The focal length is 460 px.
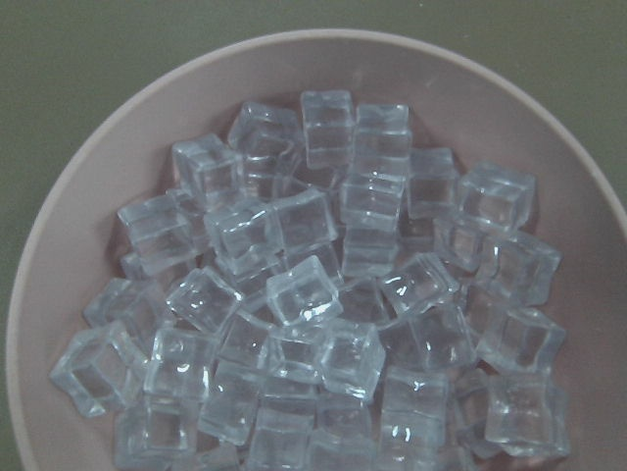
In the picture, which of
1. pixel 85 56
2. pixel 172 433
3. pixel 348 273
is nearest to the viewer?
pixel 172 433

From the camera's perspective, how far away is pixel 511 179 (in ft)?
0.571

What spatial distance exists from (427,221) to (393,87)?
0.056m

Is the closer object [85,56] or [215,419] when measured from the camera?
[215,419]

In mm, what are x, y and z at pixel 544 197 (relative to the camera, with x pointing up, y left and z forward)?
(15, -86, 171)

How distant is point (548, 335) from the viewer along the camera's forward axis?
0.568ft

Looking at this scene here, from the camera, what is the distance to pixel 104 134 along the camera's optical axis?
15.2cm

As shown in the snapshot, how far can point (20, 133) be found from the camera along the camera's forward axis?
25.6cm

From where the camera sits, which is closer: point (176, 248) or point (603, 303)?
point (603, 303)

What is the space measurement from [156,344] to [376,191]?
4.08 inches

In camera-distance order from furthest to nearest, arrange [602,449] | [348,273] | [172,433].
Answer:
[348,273], [172,433], [602,449]

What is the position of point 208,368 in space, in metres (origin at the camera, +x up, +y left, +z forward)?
(-0.049, 0.040, 0.172)

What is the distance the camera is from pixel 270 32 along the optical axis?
26.7cm

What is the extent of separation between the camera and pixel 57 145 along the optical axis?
0.254 m

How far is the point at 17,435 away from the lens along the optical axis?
0.134 m

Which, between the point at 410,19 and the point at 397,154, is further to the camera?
the point at 410,19

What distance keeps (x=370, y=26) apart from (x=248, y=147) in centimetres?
13.4

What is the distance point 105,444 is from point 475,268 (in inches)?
6.14

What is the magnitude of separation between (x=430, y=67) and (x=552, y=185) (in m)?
0.061

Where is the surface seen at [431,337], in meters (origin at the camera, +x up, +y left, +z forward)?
(-0.040, -0.048, 0.186)

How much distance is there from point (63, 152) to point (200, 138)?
11.7 cm

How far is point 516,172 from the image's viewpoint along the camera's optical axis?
0.175m

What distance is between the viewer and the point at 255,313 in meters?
0.189
